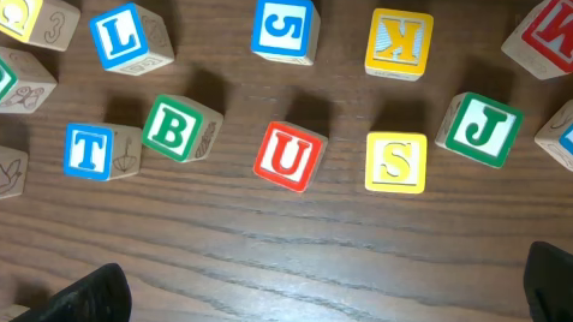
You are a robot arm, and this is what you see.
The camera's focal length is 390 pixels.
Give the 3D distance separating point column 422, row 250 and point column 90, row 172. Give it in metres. Approx. 0.197 metres.
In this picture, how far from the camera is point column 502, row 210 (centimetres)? Approx. 21.3 centimetres.
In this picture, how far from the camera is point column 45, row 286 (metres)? Approx. 0.284 metres.
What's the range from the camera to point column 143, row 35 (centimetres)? Approx. 21.7 centimetres.
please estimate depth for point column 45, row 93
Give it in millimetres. Approx. 264 millimetres.
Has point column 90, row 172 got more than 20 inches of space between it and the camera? No.
